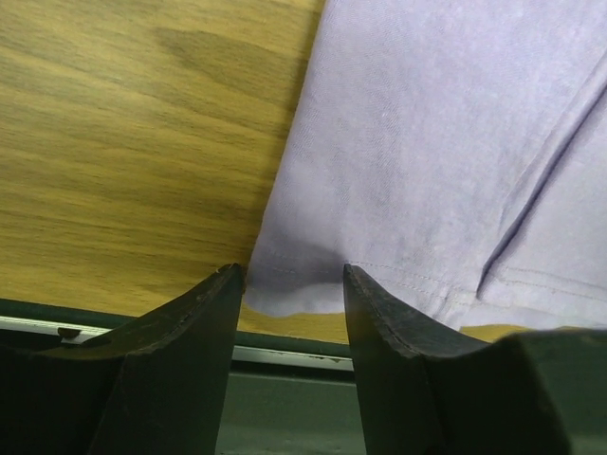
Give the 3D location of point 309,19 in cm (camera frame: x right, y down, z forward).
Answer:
(0.1, -6.5, 11.3)

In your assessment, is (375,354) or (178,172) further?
(178,172)

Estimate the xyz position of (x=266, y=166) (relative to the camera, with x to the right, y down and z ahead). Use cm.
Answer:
(-1.4, -2.4, 13.4)

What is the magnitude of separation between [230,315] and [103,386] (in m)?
0.081

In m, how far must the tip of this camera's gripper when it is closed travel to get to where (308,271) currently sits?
0.010

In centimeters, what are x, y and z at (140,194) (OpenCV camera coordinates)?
(-5.9, -1.4, 13.1)

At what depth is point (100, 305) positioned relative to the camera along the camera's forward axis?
0.151 m

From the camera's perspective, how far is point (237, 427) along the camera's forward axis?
204 millimetres

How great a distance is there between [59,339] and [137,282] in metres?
0.053

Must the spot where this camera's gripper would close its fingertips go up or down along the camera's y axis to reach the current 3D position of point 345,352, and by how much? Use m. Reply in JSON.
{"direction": "down", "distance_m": 0.046}

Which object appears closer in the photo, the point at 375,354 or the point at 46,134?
the point at 375,354

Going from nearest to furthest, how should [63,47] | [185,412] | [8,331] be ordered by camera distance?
[185,412] < [63,47] < [8,331]

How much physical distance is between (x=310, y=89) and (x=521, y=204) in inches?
4.07

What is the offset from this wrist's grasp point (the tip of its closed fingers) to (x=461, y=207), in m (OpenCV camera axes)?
(0.071, -0.027, 0.005)

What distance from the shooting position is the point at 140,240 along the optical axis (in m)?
0.140

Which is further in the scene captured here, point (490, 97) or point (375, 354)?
point (490, 97)

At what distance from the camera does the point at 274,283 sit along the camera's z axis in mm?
157

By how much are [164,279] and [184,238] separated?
21 mm

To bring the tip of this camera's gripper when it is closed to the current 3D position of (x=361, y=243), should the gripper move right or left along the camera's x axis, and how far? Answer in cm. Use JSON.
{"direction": "right", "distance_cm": 2.9}

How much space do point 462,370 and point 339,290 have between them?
12.2 cm

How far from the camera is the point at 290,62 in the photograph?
11.8 cm

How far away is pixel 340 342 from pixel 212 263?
78 mm

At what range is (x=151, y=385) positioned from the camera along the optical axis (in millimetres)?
66

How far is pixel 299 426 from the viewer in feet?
0.696

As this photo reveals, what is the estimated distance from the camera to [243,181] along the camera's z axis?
135 mm

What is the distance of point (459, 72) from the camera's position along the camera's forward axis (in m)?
0.127

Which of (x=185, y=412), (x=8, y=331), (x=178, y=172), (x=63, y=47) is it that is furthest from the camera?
(x=8, y=331)
